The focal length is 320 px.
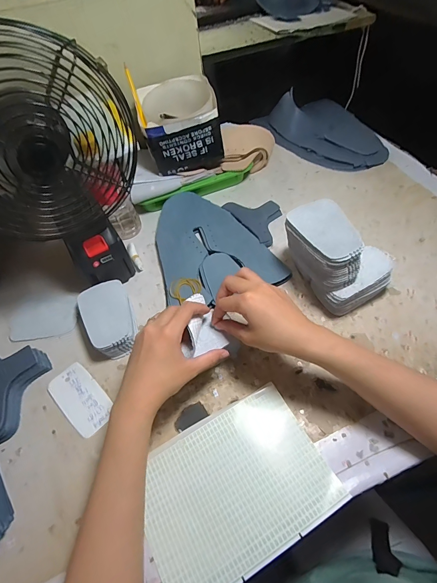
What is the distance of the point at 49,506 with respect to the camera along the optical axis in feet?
1.166

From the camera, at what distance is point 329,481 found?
0.347 meters

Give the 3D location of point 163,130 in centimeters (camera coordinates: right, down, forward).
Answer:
(-9.1, -26.5, 52.3)

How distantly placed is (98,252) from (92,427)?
23.4cm

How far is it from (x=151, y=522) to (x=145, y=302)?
11.33 inches

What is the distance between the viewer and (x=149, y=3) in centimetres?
52.3

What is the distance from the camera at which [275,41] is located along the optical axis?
77.2cm

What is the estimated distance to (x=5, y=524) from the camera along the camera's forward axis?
0.338 metres

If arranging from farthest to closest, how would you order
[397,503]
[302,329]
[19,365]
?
[397,503]
[19,365]
[302,329]

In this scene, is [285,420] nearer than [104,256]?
Yes

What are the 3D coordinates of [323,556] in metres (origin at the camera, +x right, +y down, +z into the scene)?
(0.152, 0.384, 0.460)

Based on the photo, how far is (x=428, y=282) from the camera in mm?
477

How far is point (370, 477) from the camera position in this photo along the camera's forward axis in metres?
0.346

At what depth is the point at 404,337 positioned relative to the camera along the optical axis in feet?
1.424

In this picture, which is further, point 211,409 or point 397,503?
point 397,503

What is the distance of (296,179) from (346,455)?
1.669 feet

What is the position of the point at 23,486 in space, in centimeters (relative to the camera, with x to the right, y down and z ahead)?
(-22.7, 22.7, 37.0)

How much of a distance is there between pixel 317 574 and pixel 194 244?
0.483m

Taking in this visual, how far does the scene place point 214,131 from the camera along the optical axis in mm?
551

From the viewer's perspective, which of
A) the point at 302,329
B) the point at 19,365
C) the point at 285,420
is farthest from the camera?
the point at 19,365

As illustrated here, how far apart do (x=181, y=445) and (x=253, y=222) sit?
37.5cm

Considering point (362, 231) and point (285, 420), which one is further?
point (362, 231)

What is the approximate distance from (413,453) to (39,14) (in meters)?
0.794
